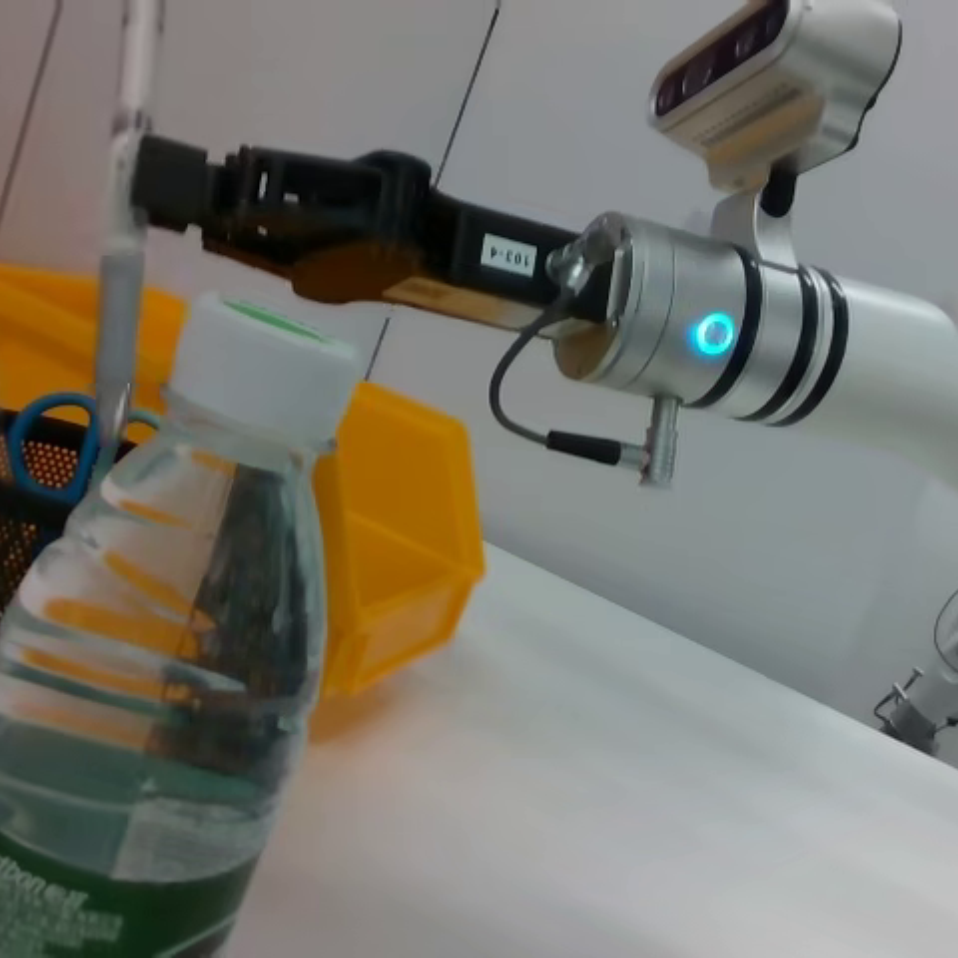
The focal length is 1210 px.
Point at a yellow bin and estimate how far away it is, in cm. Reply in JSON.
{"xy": [398, 483], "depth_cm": 55.9}
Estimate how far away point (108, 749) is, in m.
0.203
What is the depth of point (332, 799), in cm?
43.7
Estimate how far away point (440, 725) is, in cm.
53.4
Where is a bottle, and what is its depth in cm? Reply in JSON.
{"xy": [144, 693], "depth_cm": 20.4}
